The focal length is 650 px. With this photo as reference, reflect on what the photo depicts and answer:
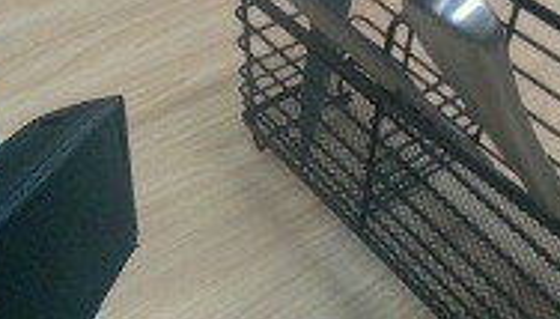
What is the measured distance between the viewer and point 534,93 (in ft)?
1.296

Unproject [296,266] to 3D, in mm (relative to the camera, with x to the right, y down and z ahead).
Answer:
(9, 51, 320)

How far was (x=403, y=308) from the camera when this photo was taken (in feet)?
0.992

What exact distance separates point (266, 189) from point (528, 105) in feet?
0.567

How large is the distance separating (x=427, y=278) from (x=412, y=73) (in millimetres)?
147

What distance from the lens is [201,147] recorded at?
1.221ft

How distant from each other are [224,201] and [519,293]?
0.509 feet

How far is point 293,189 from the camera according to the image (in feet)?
1.151

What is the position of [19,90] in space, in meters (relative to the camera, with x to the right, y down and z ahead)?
(-0.156, -0.042, 0.407)

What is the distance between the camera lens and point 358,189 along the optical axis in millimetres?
347

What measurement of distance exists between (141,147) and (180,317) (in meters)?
0.109

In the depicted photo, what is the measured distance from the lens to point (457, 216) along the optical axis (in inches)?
12.66

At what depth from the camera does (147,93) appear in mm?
403

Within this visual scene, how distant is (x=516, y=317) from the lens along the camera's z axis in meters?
0.295

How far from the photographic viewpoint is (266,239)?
330mm

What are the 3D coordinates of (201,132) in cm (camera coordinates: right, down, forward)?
(-4.4, -1.6, 38.0)
